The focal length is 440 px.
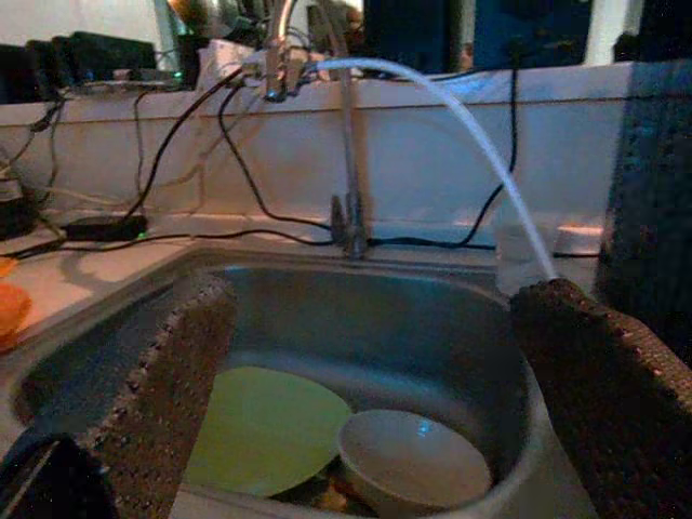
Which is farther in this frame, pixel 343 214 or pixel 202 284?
pixel 343 214

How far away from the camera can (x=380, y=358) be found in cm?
57.7

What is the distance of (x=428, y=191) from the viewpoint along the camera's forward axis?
23.29 inches

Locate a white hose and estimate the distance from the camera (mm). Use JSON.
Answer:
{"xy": [474, 125], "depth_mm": 290}

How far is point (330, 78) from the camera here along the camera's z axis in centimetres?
57.4

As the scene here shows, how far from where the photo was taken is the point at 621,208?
37.6cm

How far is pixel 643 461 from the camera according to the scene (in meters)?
0.064

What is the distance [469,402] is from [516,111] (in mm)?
342

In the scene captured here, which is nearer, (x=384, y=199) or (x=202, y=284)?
(x=202, y=284)

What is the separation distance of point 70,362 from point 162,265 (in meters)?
0.202

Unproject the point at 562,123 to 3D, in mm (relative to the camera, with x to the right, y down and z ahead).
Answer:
(246, -152, 491)

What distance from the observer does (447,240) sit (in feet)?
1.966

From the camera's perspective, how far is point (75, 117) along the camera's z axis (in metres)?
0.725

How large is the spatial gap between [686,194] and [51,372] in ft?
1.800

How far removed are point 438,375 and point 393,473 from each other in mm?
142

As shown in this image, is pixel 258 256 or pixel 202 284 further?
pixel 258 256

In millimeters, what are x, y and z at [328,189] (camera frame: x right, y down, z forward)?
(-28, -97, 628)

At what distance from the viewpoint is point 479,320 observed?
18.90 inches
